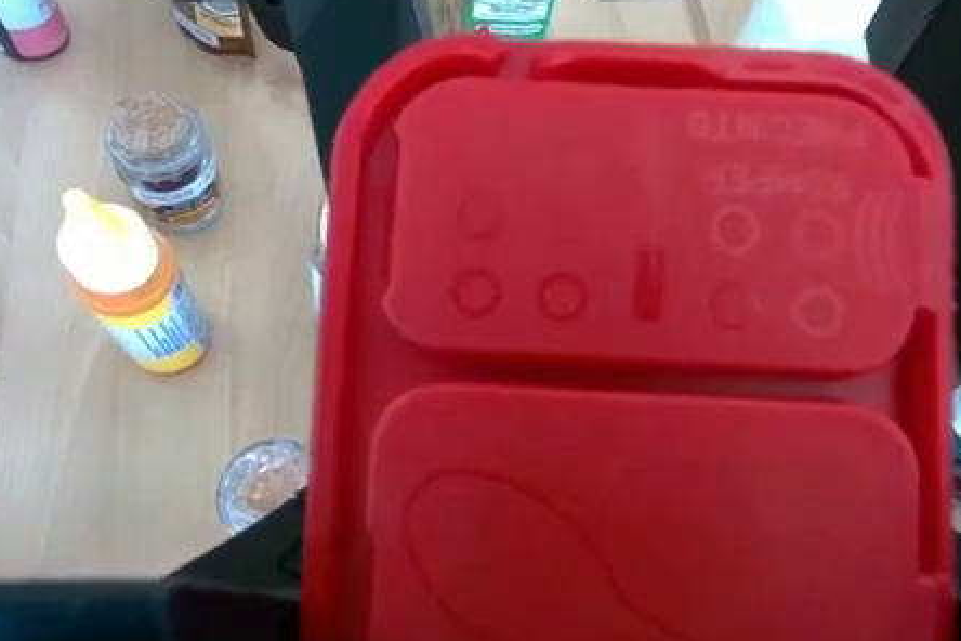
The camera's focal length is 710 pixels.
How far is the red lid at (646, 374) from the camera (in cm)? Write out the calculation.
True size ≈ 4.7 cm
Endpoints: (319, 374), (953, 374)
Size in the image = 953 − 319 = 634 px
Depth = focal length × true size / size in the image = 710 × 4.7 / 634 = 5.3 cm
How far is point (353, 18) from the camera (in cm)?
7.8
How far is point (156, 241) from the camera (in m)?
0.243
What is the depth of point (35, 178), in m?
0.330
